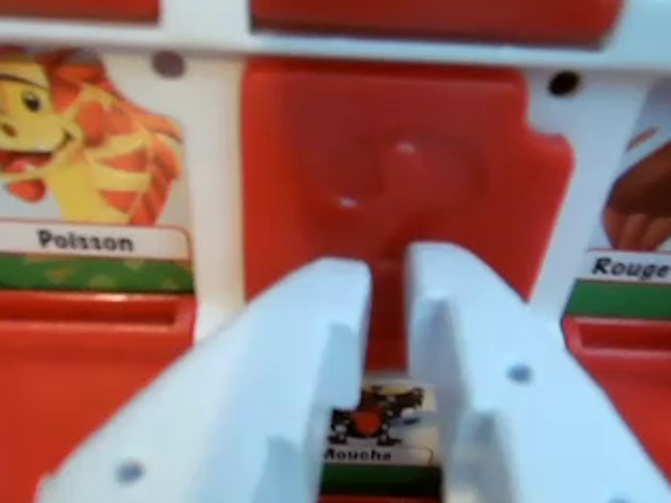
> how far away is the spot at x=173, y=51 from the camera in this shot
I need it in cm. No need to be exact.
Roughly 6 cm
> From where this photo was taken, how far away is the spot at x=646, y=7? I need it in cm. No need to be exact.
Roughly 5 cm
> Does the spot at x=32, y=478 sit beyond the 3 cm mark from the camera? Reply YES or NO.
YES
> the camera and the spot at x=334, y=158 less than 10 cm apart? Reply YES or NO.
YES
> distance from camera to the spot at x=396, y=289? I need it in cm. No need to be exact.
Roughly 7 cm
